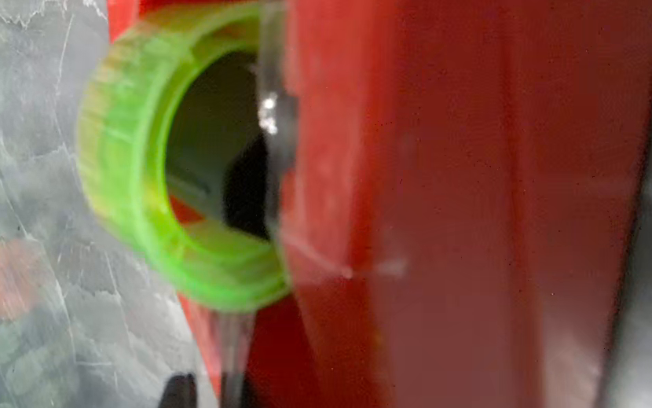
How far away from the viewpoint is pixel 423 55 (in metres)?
0.048

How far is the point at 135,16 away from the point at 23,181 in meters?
0.346

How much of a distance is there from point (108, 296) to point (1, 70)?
0.648 feet

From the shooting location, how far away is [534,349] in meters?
0.081

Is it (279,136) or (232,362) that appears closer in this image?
(279,136)

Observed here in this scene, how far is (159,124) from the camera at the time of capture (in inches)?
2.33

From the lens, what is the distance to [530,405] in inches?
3.39

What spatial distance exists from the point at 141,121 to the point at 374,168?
2.7 cm

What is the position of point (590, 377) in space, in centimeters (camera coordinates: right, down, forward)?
(4.0, 2.4, 10.2)

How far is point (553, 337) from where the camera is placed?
8.5 cm

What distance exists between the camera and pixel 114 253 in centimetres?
26.2

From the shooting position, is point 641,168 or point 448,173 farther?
point 641,168

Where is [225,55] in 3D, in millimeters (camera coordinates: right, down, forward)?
(-12, -17, 62)

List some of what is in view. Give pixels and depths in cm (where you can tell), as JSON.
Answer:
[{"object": "clear tape", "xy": [236, 354]}, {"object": "green roll", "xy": [136, 146], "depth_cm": 5.9}]

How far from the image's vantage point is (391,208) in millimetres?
52

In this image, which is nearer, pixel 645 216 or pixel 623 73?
pixel 623 73

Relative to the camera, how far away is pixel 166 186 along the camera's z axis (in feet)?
0.202
